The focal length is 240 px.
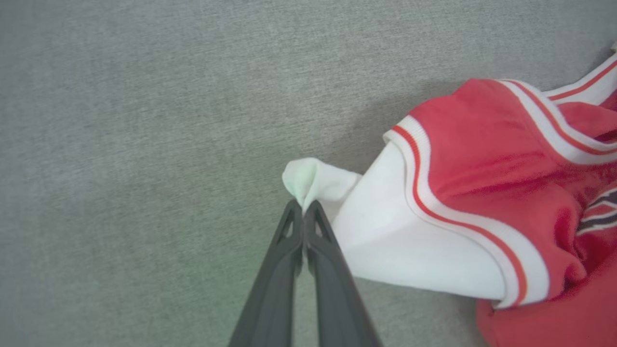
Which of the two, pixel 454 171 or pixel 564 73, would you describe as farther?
pixel 564 73

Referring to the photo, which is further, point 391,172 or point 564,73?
point 564,73

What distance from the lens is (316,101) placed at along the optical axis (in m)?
0.154

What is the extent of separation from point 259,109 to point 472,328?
0.200 meters

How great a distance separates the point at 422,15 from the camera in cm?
17.0

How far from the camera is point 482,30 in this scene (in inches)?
6.74

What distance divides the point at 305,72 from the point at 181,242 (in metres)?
0.131

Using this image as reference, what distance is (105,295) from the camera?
0.456 feet

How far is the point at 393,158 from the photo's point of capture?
0.123 metres

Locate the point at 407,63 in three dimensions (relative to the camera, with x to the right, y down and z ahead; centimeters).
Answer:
(6.9, -7.2, 16.3)

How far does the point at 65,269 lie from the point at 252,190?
12.6cm

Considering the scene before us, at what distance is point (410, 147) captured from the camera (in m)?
0.125

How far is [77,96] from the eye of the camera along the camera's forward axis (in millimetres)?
142

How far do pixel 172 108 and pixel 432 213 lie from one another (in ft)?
0.535

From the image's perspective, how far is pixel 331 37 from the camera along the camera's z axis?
0.159m

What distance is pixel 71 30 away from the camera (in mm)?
145

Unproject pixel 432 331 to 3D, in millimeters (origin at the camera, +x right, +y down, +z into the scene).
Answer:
(81, 107, 150)

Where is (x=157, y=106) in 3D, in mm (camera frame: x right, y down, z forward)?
(-92, -38, 145)

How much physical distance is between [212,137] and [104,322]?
131 mm

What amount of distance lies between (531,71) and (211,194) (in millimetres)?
242

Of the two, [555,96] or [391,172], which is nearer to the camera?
[391,172]
